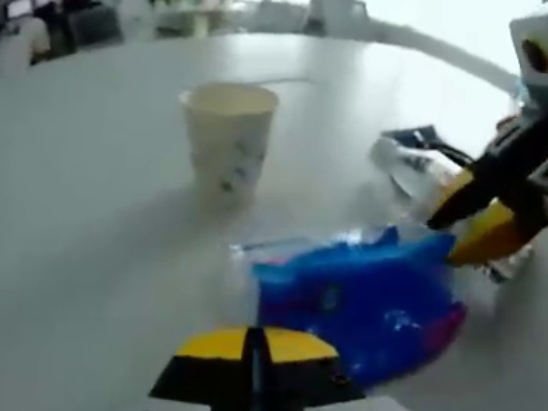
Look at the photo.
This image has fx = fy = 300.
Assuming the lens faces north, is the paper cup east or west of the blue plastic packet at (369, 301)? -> west
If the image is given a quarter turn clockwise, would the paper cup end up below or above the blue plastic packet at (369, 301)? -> above
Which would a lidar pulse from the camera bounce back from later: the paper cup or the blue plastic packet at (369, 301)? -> the paper cup
